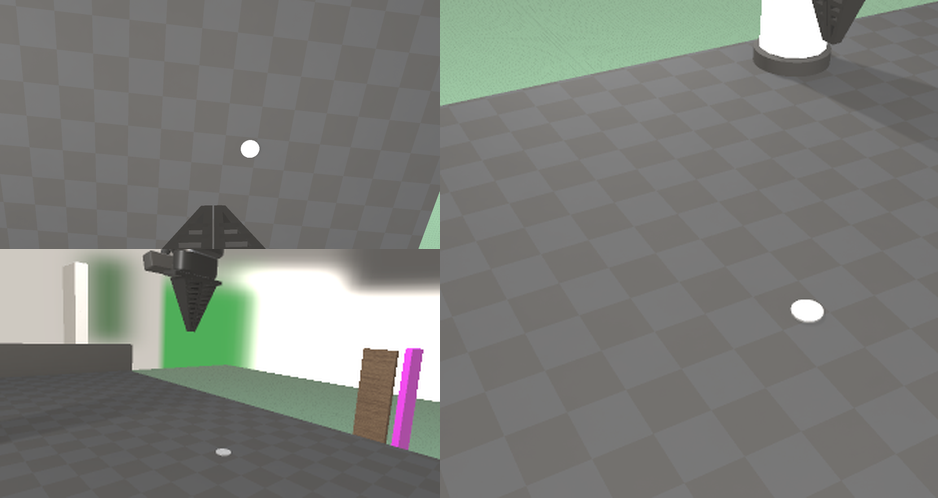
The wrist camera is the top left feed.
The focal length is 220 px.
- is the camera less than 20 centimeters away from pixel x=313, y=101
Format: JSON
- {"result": false}
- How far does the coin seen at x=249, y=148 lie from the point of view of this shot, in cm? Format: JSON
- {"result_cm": 27.9}
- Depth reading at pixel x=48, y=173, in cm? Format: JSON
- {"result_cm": 28.4}
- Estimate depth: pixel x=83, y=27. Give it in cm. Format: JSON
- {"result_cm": 24.5}
